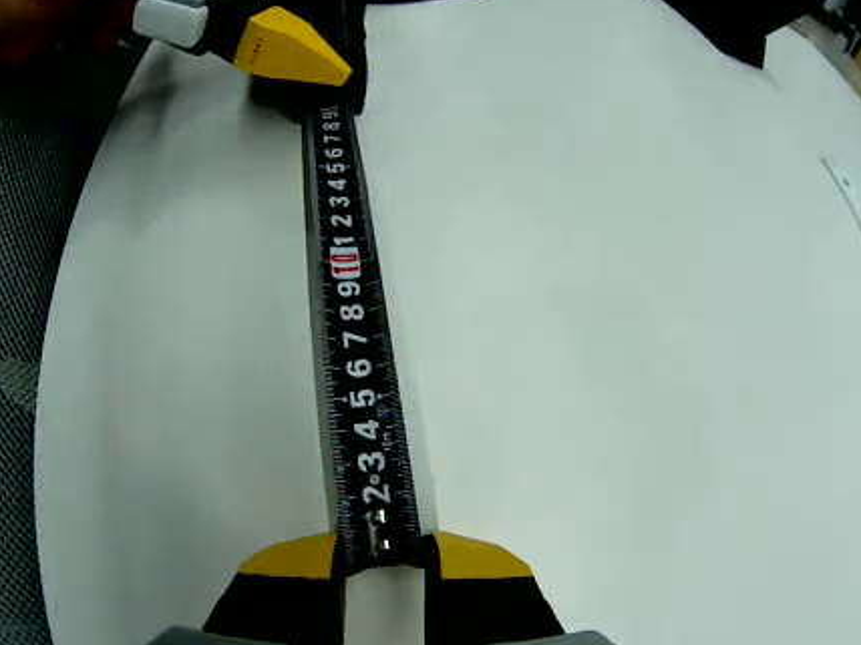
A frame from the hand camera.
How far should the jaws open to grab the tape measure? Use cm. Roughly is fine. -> 2 centimetres
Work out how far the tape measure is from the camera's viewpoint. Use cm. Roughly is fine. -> 12 centimetres
